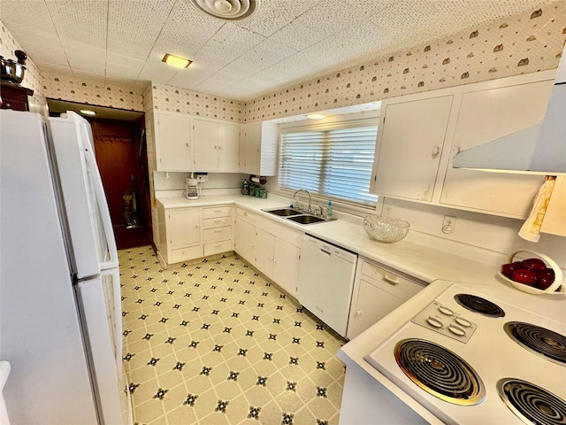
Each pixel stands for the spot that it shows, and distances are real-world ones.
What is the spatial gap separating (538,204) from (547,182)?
0.37 ft

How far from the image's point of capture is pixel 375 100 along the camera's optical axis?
2.07 m

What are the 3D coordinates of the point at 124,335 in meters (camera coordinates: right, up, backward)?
(-1.38, -1.06, -1.98)

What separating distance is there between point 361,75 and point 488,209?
1.58 meters

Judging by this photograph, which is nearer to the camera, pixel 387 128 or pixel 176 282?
pixel 387 128

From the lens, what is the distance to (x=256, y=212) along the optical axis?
293 centimetres

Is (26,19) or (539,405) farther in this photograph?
(26,19)

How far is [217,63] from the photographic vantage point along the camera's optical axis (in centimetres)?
226

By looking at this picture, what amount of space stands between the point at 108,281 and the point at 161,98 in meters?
2.74

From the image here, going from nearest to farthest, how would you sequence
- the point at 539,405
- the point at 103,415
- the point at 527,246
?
1. the point at 539,405
2. the point at 103,415
3. the point at 527,246

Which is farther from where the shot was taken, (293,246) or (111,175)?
(111,175)

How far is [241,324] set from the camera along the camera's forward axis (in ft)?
7.12

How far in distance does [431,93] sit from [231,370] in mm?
2435

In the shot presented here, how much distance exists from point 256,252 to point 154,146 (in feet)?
6.50

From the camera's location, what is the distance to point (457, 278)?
4.47 ft

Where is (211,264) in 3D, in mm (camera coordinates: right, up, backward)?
(-1051, -764, -3365)

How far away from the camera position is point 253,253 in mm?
3105

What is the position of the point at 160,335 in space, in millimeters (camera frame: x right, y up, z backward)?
(-1077, -1077, -2004)

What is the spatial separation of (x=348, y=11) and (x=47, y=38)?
239 centimetres

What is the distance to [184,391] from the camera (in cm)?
153

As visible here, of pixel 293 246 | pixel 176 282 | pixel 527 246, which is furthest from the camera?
pixel 176 282

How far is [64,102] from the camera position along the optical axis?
9.58 feet

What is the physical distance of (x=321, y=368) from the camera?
1.74 m
